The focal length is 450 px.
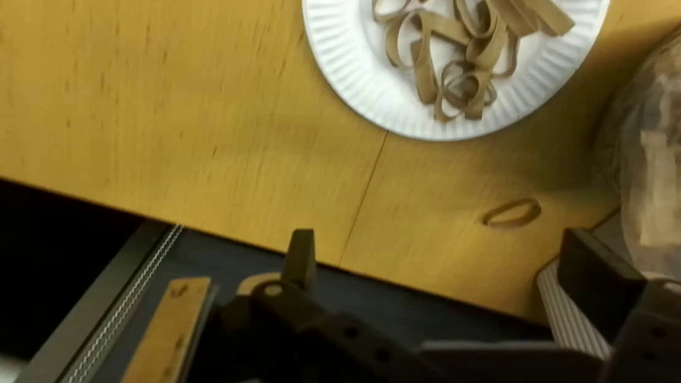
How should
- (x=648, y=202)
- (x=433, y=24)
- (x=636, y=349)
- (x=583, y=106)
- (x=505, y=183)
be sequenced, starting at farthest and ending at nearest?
(x=505, y=183) > (x=583, y=106) > (x=433, y=24) > (x=648, y=202) > (x=636, y=349)

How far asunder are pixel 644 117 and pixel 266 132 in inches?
11.76

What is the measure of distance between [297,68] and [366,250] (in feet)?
0.68

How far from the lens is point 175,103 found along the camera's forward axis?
0.42m

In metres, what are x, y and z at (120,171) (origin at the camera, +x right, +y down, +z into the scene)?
(-0.223, -0.020, 0.469)

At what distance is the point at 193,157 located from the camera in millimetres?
451

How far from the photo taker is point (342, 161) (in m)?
0.43

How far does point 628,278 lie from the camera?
0.13 metres

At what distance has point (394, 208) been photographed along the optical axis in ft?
1.50

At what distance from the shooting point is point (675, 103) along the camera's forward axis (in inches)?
9.58

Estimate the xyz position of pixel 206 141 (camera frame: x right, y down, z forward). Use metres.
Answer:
(-0.128, -0.048, 0.439)

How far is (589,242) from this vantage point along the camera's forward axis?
0.14 m

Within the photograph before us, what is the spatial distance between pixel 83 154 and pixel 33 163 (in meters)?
0.06

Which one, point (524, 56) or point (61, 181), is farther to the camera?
point (61, 181)

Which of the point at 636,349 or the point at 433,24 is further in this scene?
the point at 433,24

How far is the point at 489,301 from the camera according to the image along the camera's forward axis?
506 mm

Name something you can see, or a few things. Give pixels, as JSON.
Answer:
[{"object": "loose rubber band", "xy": [516, 223]}]

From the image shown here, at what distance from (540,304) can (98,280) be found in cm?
48.2
